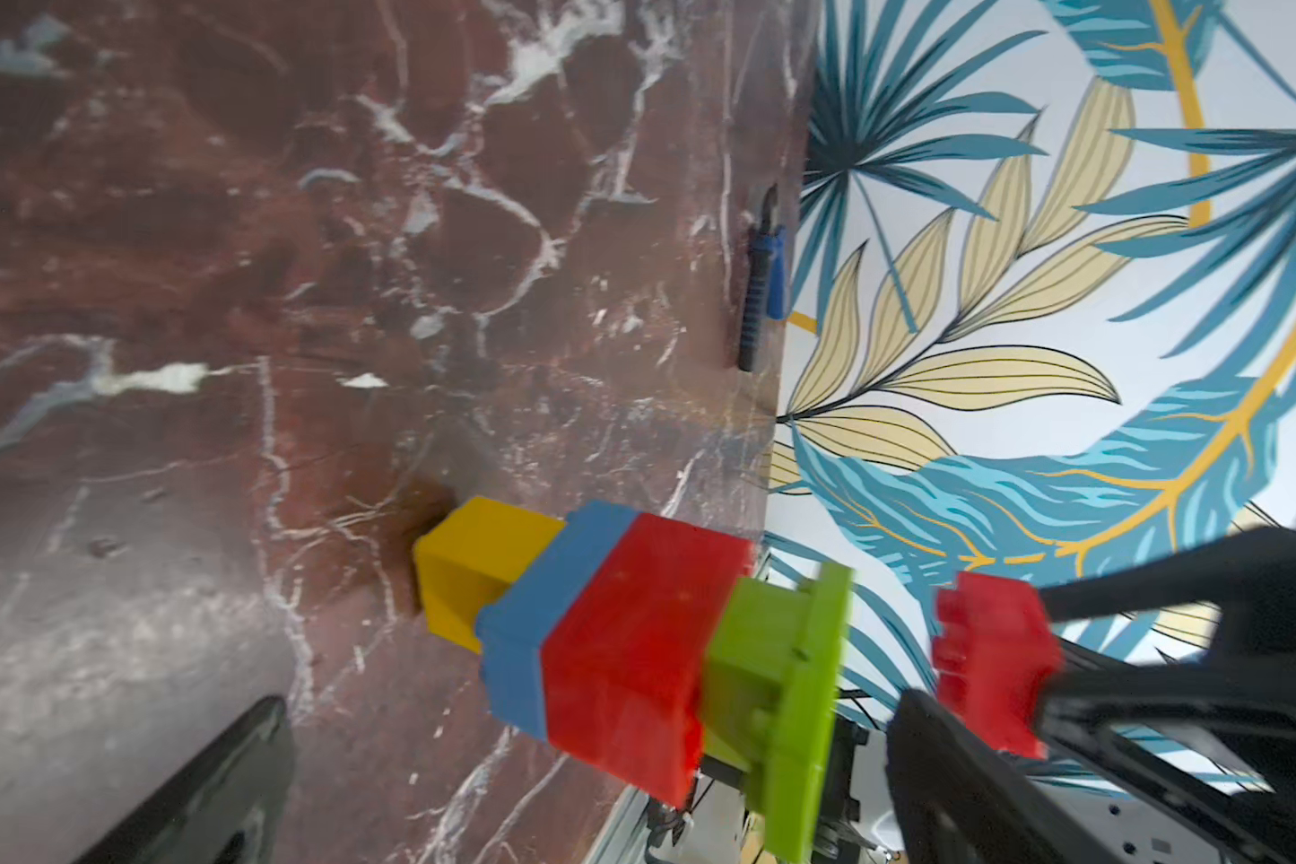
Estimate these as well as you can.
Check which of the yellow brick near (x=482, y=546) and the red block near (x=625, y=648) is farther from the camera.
yellow brick
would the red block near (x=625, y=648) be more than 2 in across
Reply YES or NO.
NO
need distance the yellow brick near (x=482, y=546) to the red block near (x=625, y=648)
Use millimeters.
61
